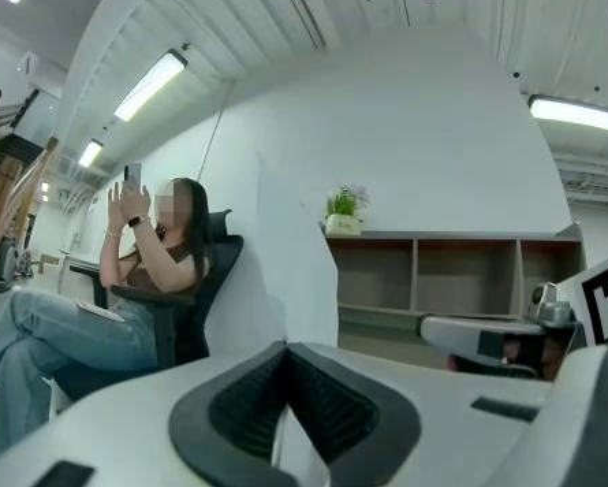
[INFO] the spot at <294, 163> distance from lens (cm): 104.2
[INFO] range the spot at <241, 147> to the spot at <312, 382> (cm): 147.6
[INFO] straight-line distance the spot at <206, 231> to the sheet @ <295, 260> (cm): 72.7
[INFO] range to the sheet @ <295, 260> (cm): 13.1
